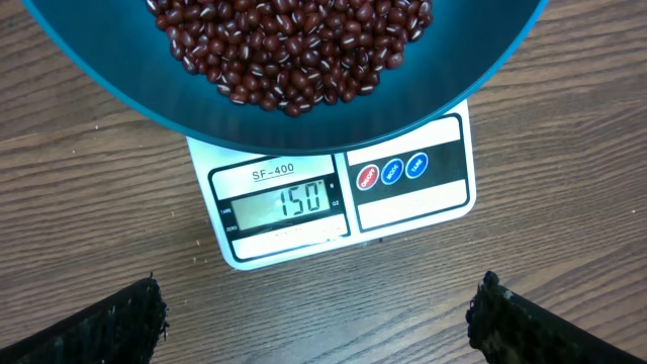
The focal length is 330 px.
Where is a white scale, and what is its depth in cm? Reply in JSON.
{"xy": [297, 206], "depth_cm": 18.4}
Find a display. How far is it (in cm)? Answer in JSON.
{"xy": [268, 207], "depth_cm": 18.3}
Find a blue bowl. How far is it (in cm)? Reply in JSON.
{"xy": [102, 30], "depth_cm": 10.8}
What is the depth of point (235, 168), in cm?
17.6
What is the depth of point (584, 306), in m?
0.23
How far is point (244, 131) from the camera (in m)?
0.11
